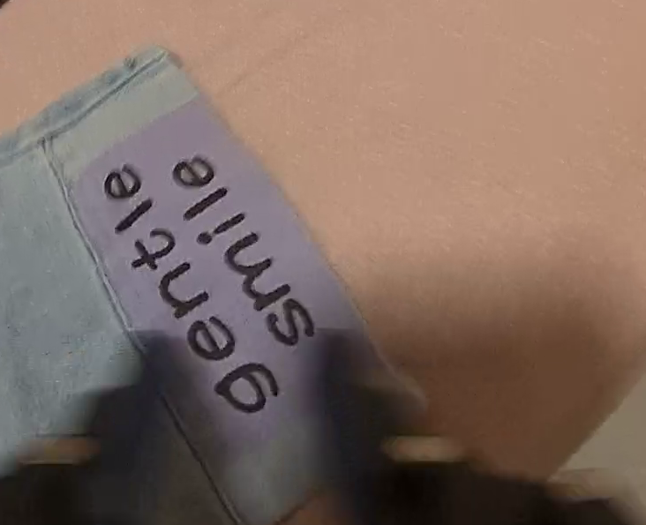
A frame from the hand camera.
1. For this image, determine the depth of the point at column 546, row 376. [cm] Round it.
Around 13 centimetres.
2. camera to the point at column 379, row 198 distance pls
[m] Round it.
Estimated at 0.15 metres.
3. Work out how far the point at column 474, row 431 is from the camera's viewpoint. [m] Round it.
Roughly 0.12 metres.
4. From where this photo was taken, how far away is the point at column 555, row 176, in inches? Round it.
It's roughly 6 inches from the lens.
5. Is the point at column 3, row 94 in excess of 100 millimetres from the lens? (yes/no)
yes
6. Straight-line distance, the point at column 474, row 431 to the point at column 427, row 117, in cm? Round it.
Close to 9 centimetres.
